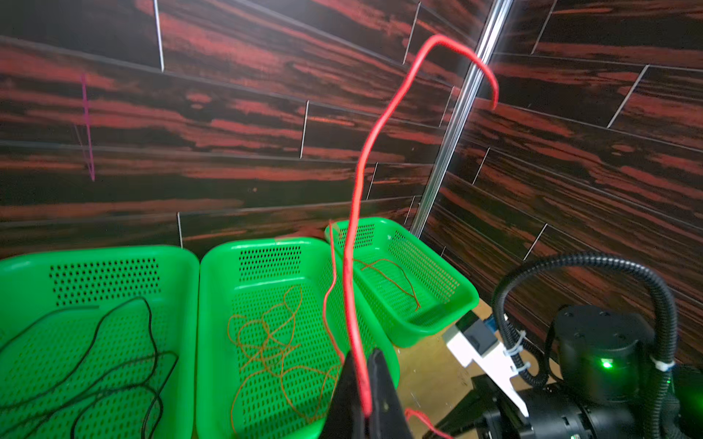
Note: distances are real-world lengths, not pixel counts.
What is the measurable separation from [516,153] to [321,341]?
66.2 cm

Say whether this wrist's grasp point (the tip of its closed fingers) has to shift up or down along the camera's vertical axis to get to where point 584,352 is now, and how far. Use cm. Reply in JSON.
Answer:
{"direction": "down", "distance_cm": 5.3}

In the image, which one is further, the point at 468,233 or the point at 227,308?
the point at 468,233

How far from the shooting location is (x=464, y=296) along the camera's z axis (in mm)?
598

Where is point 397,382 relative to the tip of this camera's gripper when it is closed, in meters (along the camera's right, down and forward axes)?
(0.050, 0.165, 0.264)

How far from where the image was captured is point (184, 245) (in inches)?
19.69

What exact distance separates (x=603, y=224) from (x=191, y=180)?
2.806 ft

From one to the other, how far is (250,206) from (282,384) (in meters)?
0.331

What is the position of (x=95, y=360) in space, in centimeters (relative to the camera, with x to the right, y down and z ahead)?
(-39.6, 18.9, 36.4)

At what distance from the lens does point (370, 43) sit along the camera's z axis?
51.1cm

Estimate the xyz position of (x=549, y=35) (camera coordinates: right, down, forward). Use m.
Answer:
(0.448, -0.424, 0.593)

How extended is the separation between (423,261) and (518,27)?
2.065 ft

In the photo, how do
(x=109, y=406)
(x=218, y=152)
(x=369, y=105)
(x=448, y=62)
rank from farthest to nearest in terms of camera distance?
1. (x=448, y=62)
2. (x=369, y=105)
3. (x=218, y=152)
4. (x=109, y=406)

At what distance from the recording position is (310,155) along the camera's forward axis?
55.7 centimetres

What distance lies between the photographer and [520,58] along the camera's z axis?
0.645m

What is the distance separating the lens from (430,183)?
875mm

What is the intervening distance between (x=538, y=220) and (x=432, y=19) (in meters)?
0.530

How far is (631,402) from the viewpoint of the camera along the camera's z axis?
210 mm

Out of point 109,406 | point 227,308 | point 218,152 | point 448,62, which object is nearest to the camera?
point 109,406

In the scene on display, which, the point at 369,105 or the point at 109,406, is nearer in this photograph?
the point at 109,406

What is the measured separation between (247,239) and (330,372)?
33.1 cm

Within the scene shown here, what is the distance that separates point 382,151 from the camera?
2.233 ft

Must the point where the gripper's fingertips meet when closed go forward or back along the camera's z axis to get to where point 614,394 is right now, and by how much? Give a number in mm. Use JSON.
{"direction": "forward", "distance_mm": 114}

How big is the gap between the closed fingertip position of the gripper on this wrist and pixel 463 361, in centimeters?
21.1

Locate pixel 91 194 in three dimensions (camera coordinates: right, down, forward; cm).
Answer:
(-42.2, -4.2, 38.3)

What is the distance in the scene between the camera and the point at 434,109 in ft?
2.363

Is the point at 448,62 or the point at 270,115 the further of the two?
the point at 448,62
